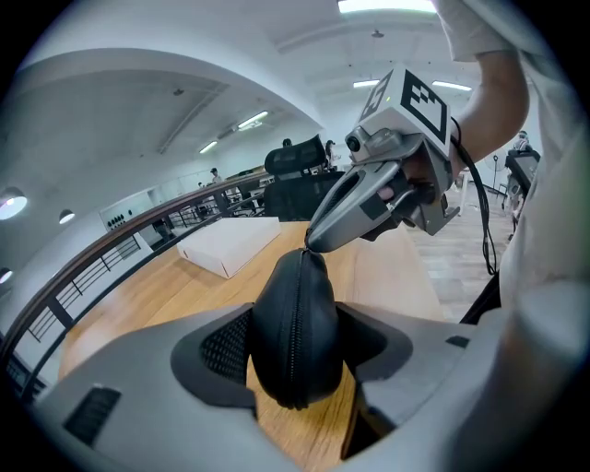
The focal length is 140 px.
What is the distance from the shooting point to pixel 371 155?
0.116m

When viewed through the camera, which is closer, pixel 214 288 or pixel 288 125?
pixel 214 288

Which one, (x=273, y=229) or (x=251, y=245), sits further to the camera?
(x=273, y=229)

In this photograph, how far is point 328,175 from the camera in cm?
64.1

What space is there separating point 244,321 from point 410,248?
364 mm

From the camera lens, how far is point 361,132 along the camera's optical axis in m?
0.112

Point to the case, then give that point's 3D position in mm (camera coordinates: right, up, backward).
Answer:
(296, 319), at (2, -52, -79)

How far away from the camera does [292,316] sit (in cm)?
8.1

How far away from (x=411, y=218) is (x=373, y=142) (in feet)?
0.275

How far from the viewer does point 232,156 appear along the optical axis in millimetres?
4601

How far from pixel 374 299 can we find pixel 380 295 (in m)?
0.013

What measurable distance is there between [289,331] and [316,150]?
664 mm

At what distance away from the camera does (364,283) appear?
0.744ft

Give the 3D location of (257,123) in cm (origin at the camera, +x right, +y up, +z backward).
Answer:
(-117.9, 372.7, -379.1)

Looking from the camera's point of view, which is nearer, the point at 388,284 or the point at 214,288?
the point at 388,284

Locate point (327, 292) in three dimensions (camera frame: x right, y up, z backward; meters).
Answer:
(0.028, -0.047, -0.108)

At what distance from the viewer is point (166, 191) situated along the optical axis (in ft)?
12.822

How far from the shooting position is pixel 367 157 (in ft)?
0.401

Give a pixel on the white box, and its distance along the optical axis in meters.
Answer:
(231,244), 0.333 meters
